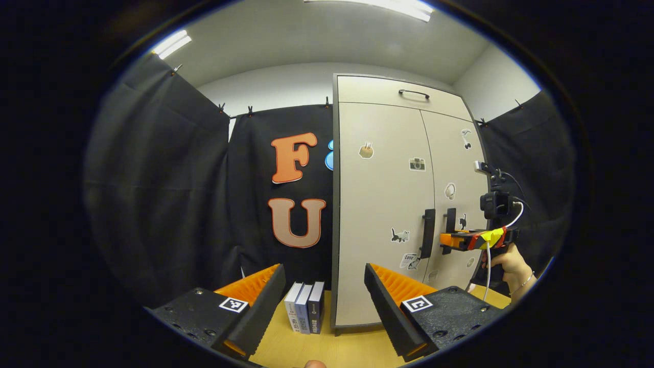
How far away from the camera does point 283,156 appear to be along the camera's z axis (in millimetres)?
892

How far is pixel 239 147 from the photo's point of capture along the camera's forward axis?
2.938ft

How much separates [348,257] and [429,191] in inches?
11.26

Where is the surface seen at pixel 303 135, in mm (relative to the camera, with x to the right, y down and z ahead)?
(-135, -339, 903)

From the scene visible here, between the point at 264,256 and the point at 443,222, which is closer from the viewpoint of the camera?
the point at 443,222

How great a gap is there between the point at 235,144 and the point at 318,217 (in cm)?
72.3

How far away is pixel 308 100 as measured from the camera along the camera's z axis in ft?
3.580

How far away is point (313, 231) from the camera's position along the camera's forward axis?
0.828 m

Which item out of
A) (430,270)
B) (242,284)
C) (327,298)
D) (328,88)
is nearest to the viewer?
(242,284)

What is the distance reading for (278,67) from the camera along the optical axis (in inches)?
59.64

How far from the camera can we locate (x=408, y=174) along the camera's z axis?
38.1cm

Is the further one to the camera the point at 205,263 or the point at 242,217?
the point at 242,217

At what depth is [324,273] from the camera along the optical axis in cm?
81.0

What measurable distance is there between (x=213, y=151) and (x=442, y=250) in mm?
1113

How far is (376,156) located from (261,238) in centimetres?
82.6

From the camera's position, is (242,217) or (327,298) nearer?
(327,298)

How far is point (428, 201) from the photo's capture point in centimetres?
36.9

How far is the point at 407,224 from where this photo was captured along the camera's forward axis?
1.199ft

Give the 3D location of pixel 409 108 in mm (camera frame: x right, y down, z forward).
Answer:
(259, -277, 410)

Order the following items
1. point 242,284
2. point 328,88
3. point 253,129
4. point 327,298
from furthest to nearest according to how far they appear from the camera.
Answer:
point 328,88, point 253,129, point 327,298, point 242,284

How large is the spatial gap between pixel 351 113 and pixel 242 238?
2.981 ft

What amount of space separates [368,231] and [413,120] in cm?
38.3

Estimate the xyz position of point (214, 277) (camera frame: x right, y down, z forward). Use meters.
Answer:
(-0.583, 0.534, 0.568)
